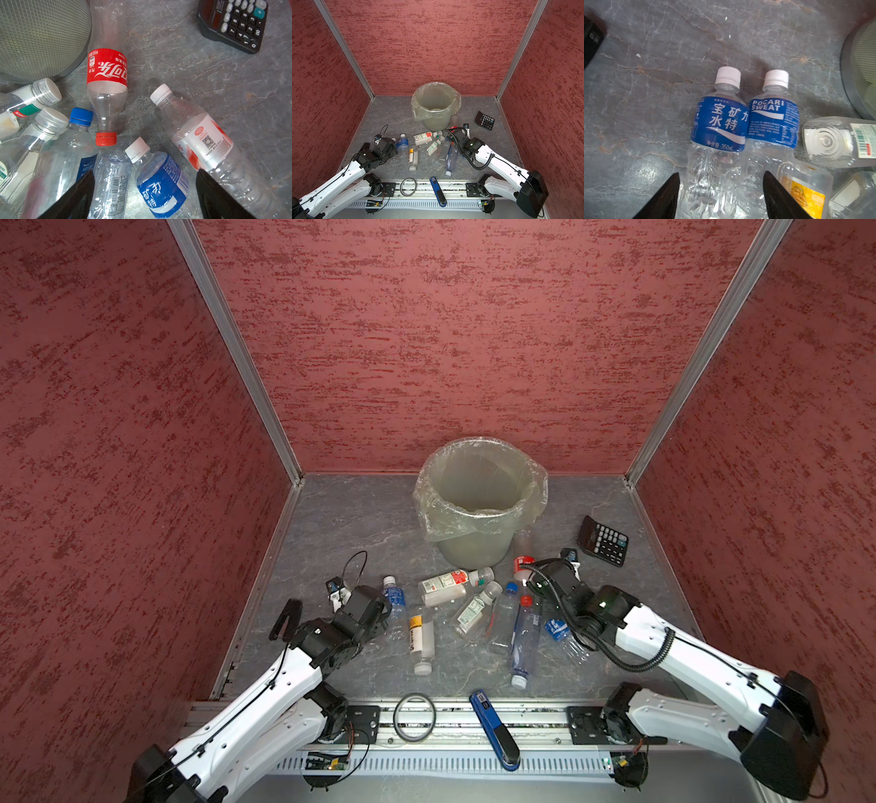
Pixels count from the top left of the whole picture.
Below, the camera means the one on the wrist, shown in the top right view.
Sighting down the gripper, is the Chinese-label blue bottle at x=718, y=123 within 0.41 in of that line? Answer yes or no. no
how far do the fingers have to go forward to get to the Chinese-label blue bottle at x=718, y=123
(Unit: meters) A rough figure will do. about 0.04 m
